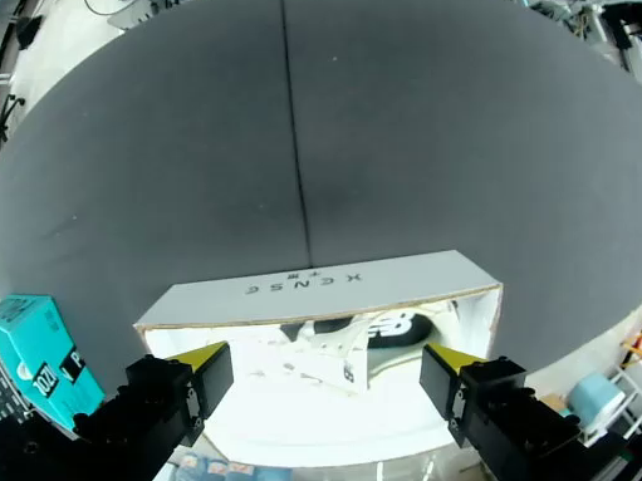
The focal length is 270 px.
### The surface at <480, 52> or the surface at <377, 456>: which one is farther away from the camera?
the surface at <377, 456>

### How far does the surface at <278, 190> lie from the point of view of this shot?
roughly 11.2 inches

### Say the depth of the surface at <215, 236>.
roughly 11.8 inches

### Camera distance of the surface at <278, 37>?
roughly 9.2 inches

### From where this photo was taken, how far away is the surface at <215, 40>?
roughly 9.1 inches

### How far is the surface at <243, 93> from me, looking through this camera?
roughly 10.0 inches

